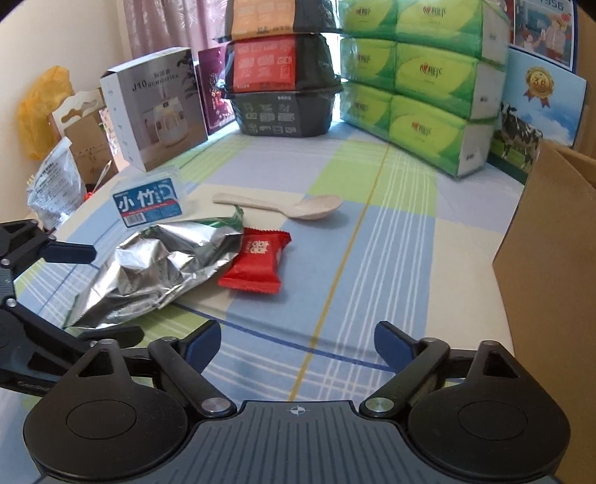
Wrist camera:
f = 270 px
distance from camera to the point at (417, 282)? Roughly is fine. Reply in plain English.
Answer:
From the lens, the point at (417, 282) is about 21 cm away.
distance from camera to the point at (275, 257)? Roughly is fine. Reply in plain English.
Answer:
From the lens, the point at (275, 257) is about 22 cm away.
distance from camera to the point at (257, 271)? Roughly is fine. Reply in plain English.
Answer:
From the lens, the point at (257, 271) is about 21 cm away.
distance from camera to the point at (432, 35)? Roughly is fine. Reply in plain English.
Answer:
From the lens, the point at (432, 35) is about 23 cm away.
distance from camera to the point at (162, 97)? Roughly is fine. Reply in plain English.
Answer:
From the lens, the point at (162, 97) is about 35 cm away.
